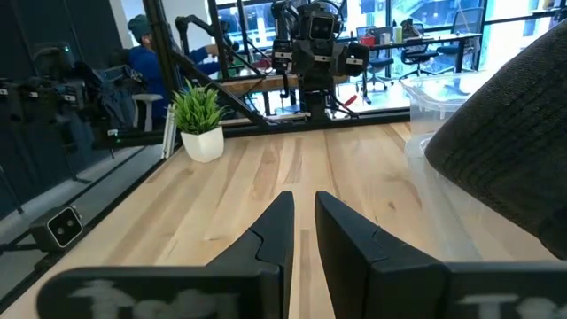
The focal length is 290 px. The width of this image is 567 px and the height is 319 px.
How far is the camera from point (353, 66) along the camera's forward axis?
0.560 meters

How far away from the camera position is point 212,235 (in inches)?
15.37

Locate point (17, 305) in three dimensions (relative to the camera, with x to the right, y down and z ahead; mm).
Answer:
(-292, 159, 315)

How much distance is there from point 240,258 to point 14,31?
2829 mm

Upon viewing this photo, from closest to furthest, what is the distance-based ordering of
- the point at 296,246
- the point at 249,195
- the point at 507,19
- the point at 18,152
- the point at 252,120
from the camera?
1. the point at 296,246
2. the point at 249,195
3. the point at 252,120
4. the point at 18,152
5. the point at 507,19

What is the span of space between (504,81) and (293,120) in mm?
654

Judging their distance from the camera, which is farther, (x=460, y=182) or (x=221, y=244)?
(x=221, y=244)

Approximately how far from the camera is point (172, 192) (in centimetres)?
51.7

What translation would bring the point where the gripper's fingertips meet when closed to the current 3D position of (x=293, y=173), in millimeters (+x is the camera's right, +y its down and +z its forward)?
(9, 5, 423)

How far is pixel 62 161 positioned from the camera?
2.476 m

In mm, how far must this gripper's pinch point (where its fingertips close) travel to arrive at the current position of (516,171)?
125

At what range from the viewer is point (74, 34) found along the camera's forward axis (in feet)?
7.756

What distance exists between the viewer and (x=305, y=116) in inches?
30.45

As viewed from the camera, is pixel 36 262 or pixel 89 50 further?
pixel 89 50

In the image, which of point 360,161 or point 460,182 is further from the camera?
point 360,161

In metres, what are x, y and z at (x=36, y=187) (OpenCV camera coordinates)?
(-1.964, 0.216, 2.281)

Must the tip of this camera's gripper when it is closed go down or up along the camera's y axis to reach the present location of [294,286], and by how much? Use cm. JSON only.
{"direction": "down", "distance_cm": 11.0}

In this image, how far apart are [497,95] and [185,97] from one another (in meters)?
0.549

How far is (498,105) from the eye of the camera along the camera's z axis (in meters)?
0.139

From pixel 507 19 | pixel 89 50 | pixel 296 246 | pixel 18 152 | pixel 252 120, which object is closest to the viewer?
pixel 296 246

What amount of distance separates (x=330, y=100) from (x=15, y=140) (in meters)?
2.529

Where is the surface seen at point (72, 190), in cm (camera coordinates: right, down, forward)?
(-188.4, 27.4, 255.9)

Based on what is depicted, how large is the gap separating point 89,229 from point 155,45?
1.367 ft

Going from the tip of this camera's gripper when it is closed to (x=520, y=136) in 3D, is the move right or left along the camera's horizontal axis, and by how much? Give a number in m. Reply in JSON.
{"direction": "right", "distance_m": 0.108}

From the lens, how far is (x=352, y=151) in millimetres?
592

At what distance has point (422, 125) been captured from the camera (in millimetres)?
389

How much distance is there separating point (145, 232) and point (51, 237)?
0.110 meters
